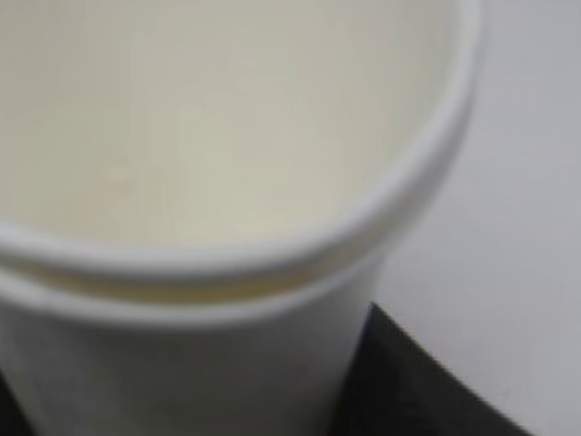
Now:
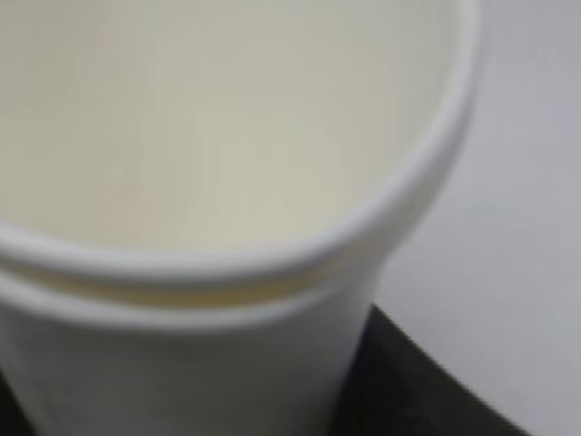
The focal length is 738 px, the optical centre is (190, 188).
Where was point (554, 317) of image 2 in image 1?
[486, 247]
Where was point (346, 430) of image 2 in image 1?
on the gripper
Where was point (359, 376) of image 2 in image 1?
on the gripper
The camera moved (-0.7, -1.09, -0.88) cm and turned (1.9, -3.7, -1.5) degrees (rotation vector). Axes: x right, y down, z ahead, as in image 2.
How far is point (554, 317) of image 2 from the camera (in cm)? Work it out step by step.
Same point in image 1: (486, 247)
Lens distortion: small
Corrected for the turn = (486, 247) rotated by (-1.9, 3.7, 1.5) degrees = (542, 282)
Parallax in y = 282 - 317 = -35 px
Pixels from centre = 282 - 188 = 94 px
Depth = (focal length * move down - pixels from centre * move ahead) / parallax = (738 * (-1.09) - 94 * (-0.88)) / (-35) = (-804.42 - (-82.72)) / (-35) = -721.7 / (-35) = 20.6 cm
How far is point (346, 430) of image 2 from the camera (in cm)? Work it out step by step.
Same point in image 1: it moves with the camera, so can't triangulate
Estimated depth ≈ 10.6 cm
